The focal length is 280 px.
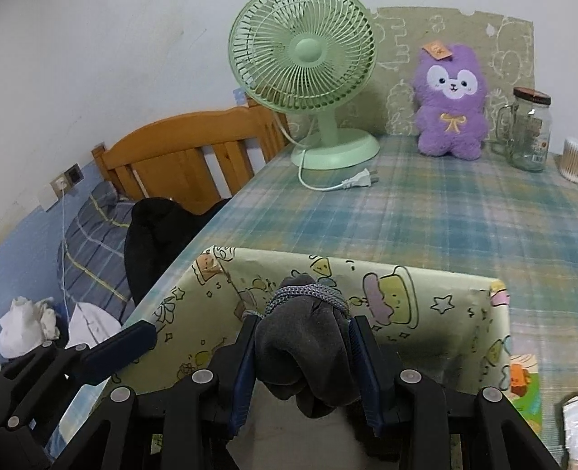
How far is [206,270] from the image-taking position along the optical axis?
0.615 ft

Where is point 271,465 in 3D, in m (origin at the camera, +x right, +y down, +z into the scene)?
(-0.012, 0.131, 0.120)

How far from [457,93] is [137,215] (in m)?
0.80

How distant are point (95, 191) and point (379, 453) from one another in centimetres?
132.8

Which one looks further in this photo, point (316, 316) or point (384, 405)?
point (316, 316)

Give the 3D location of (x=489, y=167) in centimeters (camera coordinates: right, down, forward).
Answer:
(33.2, -12.0, 36.9)

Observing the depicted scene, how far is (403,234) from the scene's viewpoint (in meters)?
0.30

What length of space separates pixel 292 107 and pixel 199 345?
34.8 cm

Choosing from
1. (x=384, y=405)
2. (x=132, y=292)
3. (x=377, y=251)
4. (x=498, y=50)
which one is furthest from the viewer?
(x=132, y=292)

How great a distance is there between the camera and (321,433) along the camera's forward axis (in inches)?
5.11

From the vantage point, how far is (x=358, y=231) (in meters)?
0.32

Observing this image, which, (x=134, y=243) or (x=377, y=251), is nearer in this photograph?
(x=377, y=251)

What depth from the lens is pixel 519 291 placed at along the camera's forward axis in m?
0.20

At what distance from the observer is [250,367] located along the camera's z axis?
0.295 feet

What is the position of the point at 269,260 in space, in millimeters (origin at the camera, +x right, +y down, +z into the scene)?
(-12, 16, 173)

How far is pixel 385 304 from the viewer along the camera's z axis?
0.15 metres

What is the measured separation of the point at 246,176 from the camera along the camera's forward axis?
2.478ft

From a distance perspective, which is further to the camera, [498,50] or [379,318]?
[498,50]

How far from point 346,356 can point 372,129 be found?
0.56m

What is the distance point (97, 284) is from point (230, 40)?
2.537 ft

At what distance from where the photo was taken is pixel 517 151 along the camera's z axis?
0.34m

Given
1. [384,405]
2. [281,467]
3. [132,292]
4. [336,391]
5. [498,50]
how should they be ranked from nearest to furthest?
[384,405] < [336,391] < [281,467] < [498,50] < [132,292]

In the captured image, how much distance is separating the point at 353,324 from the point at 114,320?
80.1 cm
